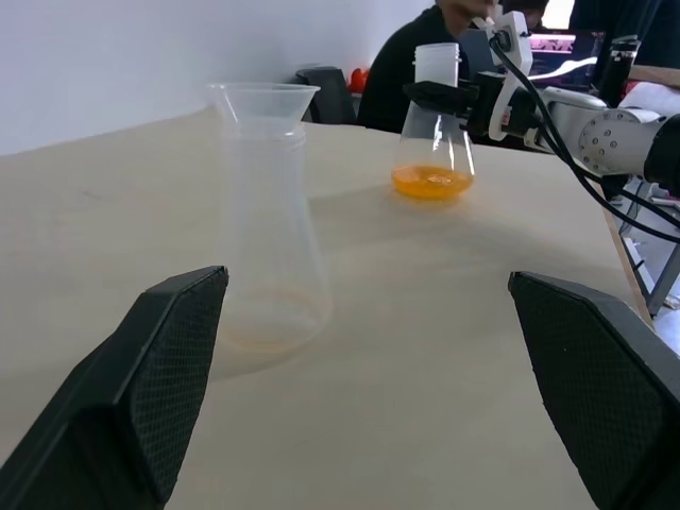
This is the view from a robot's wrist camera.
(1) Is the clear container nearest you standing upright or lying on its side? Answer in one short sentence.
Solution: It is standing upright on the table.
(2) How far does point [627, 122] lie from the point of view of this shot? No need to be exact. Reply in plain English.
Solution: About 329 mm.
(3) How far is the flask located at [432, 133] away from point [627, 122]? No need to be exact. Reply in plain English.
Solution: Looks like 168 mm.
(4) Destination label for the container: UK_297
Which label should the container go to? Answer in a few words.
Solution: UK_297
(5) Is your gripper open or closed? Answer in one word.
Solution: Open
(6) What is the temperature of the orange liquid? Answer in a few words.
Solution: Can't tell from the photo
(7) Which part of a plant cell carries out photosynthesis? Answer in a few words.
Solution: The chloroplast
